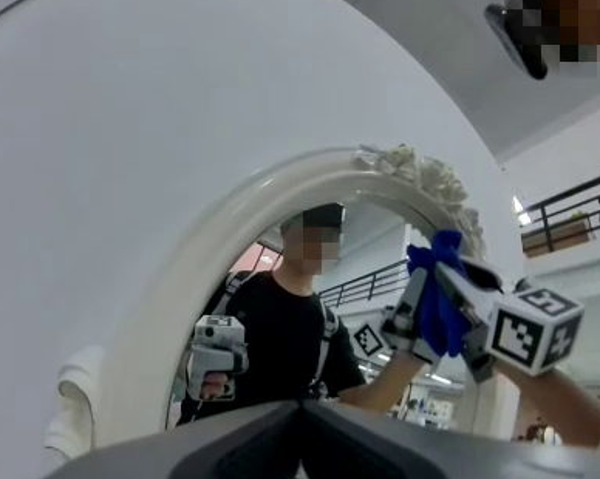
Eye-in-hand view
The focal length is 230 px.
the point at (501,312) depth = 0.18 m.
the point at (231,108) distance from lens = 0.25 m.
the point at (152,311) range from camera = 0.15 m.
